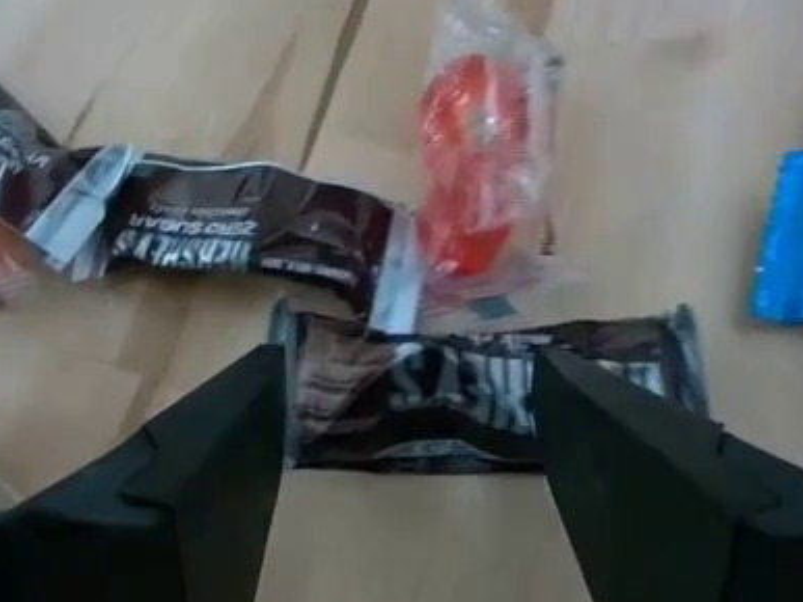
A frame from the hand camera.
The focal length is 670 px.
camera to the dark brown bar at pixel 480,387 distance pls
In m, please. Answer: Maybe 0.120 metres.
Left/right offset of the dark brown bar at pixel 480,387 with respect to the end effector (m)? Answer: Roughly 0.013 metres to the right.
